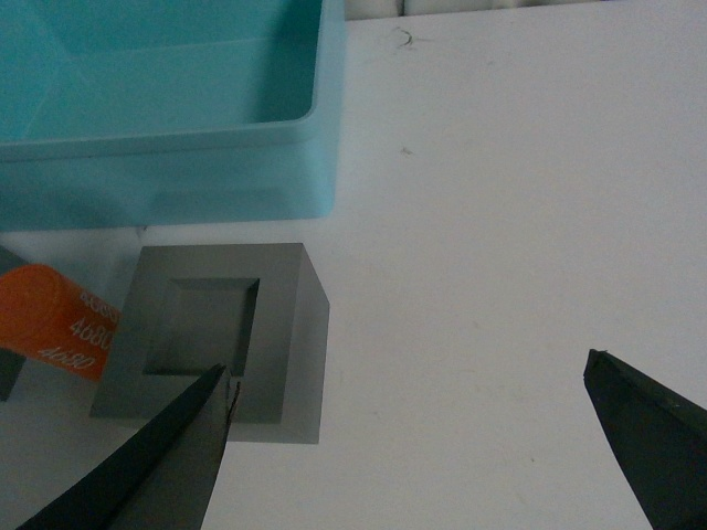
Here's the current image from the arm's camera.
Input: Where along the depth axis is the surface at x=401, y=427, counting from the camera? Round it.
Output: The surface at x=401, y=427 sits about 25 centimeters away.
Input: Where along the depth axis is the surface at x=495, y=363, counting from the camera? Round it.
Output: The surface at x=495, y=363 sits about 27 centimeters away.
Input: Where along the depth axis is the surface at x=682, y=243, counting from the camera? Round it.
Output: The surface at x=682, y=243 sits about 29 centimeters away.
